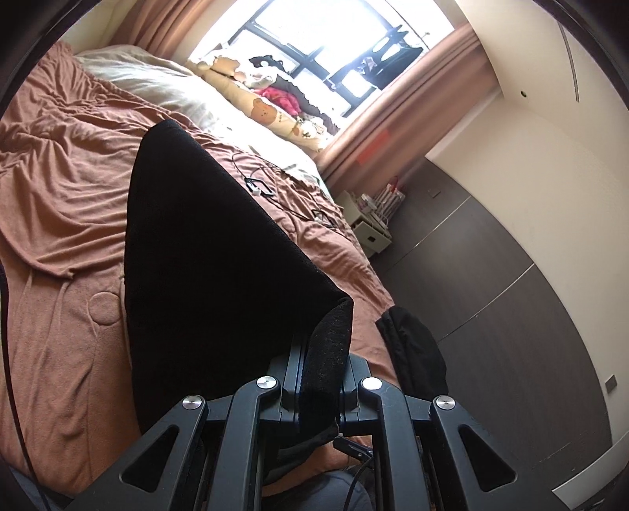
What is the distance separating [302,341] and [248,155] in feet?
2.910

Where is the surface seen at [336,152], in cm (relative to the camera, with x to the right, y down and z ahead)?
(13.2, -82.3, 150.3)

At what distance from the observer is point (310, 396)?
0.077m

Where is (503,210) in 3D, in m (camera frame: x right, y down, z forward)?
(1.247, -0.419, 1.227)

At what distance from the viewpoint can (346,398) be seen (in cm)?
7.7

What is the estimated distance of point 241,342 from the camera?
133 mm

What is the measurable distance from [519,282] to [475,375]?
613 mm

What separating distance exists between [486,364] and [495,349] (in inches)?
4.03

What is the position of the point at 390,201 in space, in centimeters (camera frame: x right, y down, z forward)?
(56.3, -55.7, 174.5)

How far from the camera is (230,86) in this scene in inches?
42.04

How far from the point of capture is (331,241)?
2.469 ft

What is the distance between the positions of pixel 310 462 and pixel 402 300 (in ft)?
4.877

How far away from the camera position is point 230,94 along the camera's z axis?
43.32 inches

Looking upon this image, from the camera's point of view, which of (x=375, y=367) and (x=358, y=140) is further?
(x=358, y=140)

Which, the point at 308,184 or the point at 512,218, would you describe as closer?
the point at 308,184

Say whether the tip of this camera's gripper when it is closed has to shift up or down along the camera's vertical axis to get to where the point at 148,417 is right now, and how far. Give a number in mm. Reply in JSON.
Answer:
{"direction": "down", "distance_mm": 106}

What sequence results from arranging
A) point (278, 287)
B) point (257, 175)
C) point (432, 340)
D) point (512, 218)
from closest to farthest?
point (278, 287) < point (432, 340) < point (257, 175) < point (512, 218)

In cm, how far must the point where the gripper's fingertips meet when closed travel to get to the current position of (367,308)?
59.5

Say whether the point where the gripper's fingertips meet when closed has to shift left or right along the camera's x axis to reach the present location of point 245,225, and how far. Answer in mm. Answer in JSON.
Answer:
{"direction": "left", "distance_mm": 35}

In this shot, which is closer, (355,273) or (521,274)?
(355,273)

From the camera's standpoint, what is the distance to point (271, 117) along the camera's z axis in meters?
1.315

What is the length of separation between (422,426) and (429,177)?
2.033 m

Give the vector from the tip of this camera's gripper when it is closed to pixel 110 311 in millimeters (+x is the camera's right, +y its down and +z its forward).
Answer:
(-264, 13, 93)

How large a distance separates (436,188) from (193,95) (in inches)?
67.73

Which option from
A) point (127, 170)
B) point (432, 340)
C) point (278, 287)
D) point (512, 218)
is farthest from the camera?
point (512, 218)

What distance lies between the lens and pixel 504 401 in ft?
3.015

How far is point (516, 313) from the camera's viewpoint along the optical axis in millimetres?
1035
